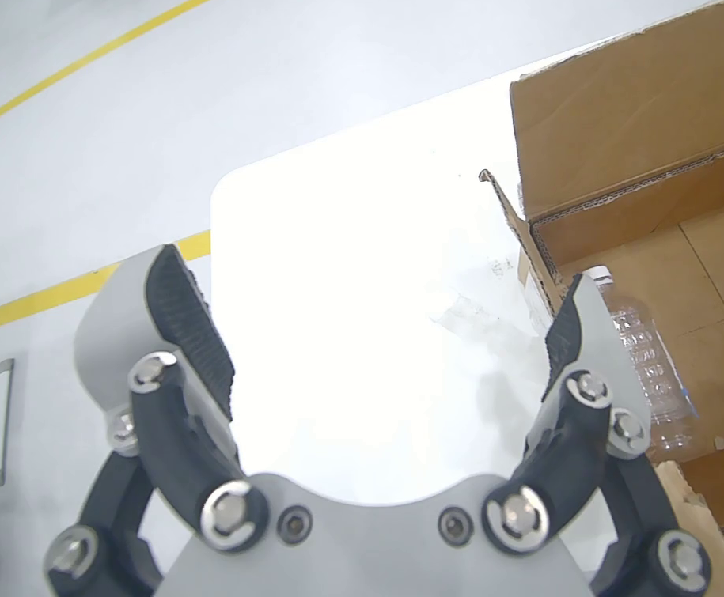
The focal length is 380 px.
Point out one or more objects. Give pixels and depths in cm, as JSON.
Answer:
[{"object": "bottle", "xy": [648, 361], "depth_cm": 37.4}]

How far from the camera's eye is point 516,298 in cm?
43.5

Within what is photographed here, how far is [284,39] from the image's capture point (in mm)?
1536

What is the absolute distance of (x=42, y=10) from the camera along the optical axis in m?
2.398

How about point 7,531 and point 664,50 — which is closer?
point 664,50

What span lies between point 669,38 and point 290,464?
0.522 meters

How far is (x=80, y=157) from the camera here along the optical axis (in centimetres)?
175.9

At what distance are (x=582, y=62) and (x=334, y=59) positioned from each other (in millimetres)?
1498

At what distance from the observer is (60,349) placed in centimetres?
147.9

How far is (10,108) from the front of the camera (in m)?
2.130

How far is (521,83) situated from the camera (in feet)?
0.655

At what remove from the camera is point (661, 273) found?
387 millimetres

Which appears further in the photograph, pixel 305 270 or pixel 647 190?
pixel 305 270

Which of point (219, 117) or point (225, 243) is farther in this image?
point (219, 117)

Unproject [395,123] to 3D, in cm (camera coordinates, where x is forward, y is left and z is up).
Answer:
(53.7, -4.9, 25.9)

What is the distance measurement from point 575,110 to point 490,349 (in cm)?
27.8

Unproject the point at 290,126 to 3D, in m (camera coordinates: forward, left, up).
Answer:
(1.402, 0.275, 0.661)

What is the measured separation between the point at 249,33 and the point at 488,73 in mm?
1135
